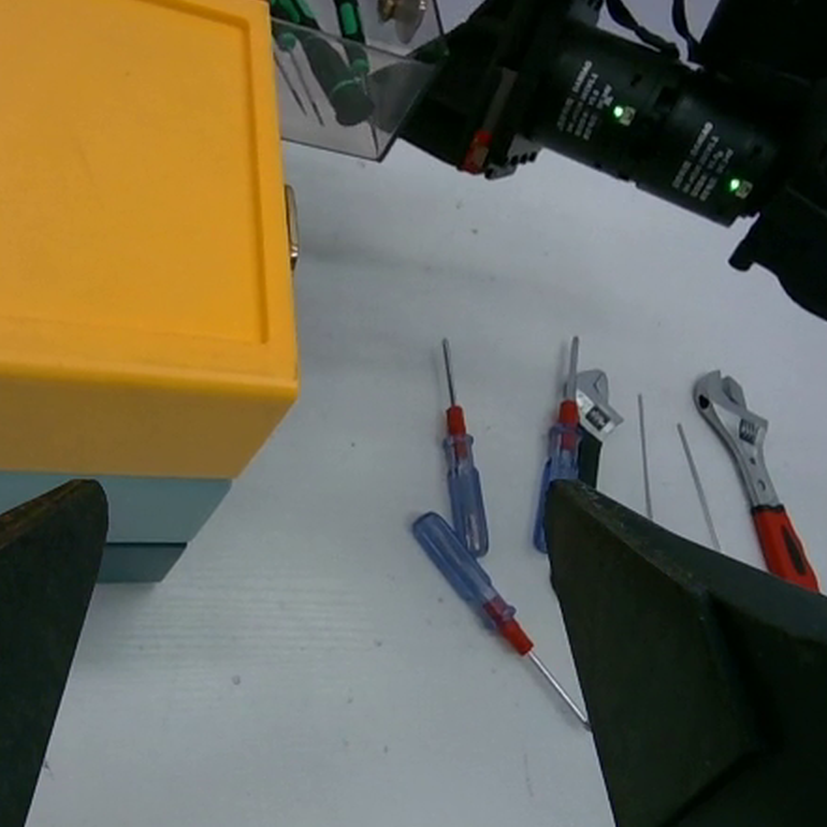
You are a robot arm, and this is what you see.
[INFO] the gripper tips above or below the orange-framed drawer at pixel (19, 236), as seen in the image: Below.
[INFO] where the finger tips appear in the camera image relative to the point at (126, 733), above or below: Above.
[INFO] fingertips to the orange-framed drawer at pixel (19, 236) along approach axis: 71 millimetres.
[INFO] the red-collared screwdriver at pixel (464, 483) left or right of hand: Right.
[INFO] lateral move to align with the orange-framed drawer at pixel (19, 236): Left 79 millimetres.
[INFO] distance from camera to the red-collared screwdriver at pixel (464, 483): 477 millimetres.
